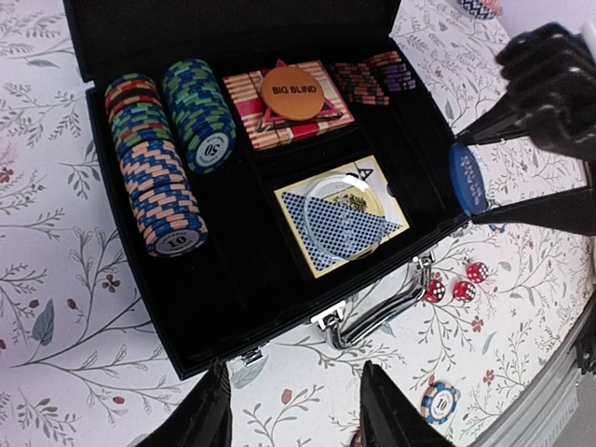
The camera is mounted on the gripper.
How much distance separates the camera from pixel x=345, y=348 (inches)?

8.4 inches

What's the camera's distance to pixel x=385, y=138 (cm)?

26.5 centimetres

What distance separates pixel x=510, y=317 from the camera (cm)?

28.8 centimetres

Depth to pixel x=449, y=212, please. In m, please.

0.254 metres

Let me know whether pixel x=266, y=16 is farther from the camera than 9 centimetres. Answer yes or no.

Yes

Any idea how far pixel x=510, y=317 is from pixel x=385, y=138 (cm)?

24.4 centimetres

